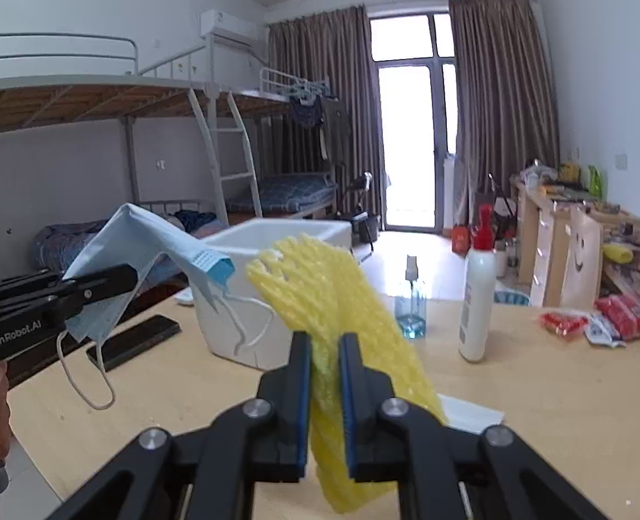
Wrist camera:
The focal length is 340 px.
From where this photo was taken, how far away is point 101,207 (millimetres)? about 2161 mm
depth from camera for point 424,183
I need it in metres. about 3.585 m
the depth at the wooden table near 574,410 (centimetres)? about 27.2 cm
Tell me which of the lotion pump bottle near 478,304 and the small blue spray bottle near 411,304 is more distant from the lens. the small blue spray bottle
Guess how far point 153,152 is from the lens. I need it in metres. about 2.560 m
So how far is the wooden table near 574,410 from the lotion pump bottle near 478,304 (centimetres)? about 17.8 cm
